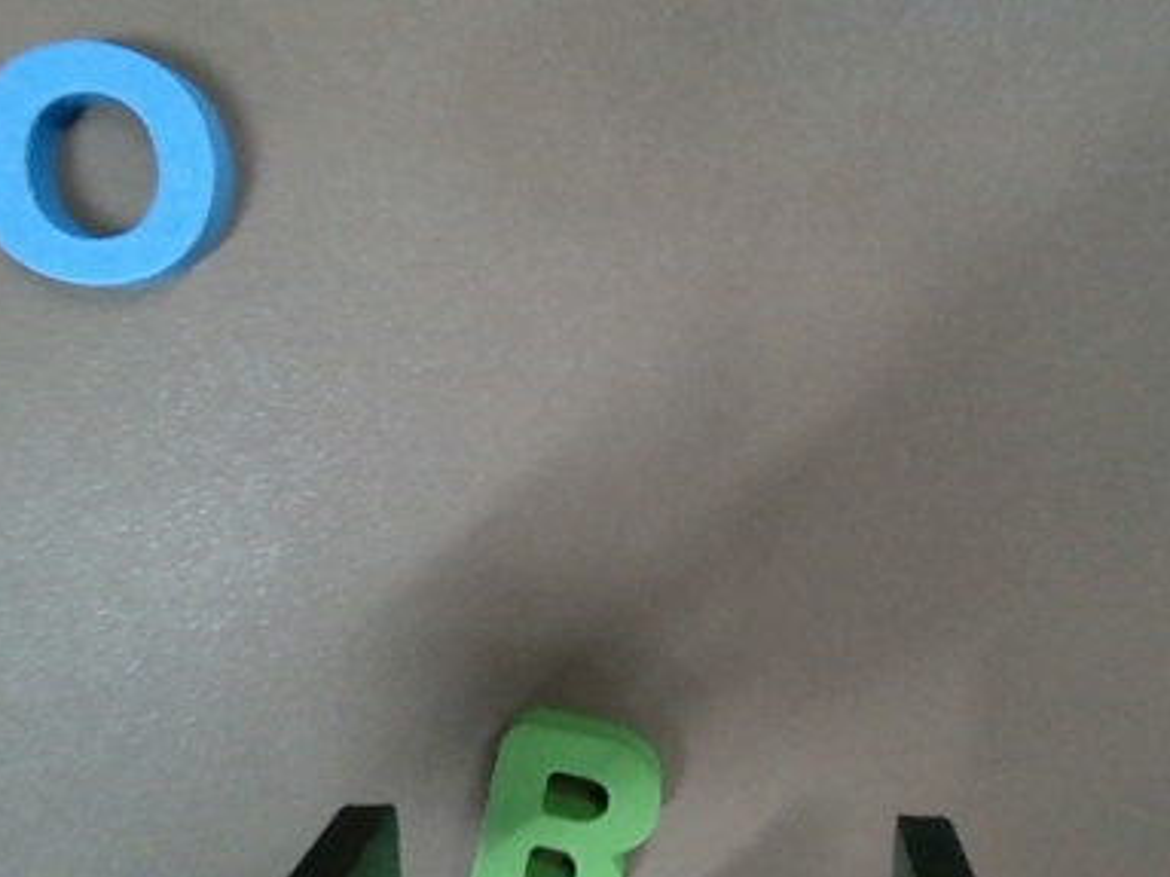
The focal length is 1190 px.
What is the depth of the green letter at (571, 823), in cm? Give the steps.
True span: about 2.3 cm
Endpoints: (489, 806), (641, 839)
Span in the image = sqrt((641 - 489)^2 + (839 - 806)^2) = 156 px
Depth = focal length * true span / span in the image = 1190 * 2.3 / 156 = 17.5 cm
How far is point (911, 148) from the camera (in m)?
0.17
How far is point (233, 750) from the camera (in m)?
0.18
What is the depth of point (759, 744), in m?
0.18
